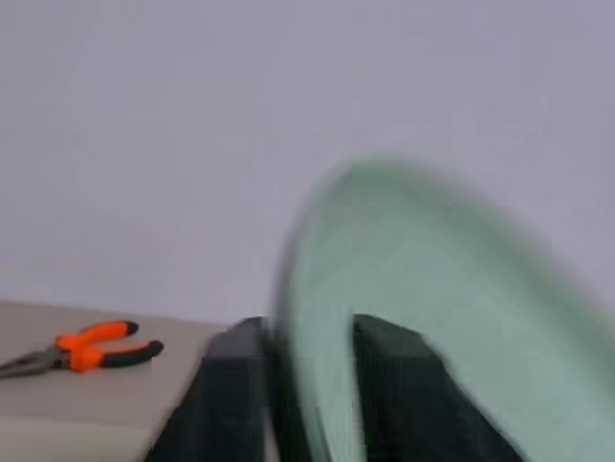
In the actual world, the point at (451, 274) is how far from the point at (509, 324), in cm? Just the number.
3.2
Which has the lower depth value, the point at (509, 324) or the point at (99, 326)?
point at (509, 324)
How far is the point at (183, 411) from where the picture was taken, in cm? Just the number.
7.2
What distance is the point at (363, 318) from the camera at, in cm? Just the number.
9.4
How far off is the point at (537, 420) from whoever took this picture, in cm? Just the number.
19.5
Report the depth value at the point at (451, 274). (Unit: cm) Just the number.
19.7
How far does the point at (601, 459) lie from the point of view of this shot, in cm? Just the number.
20.2
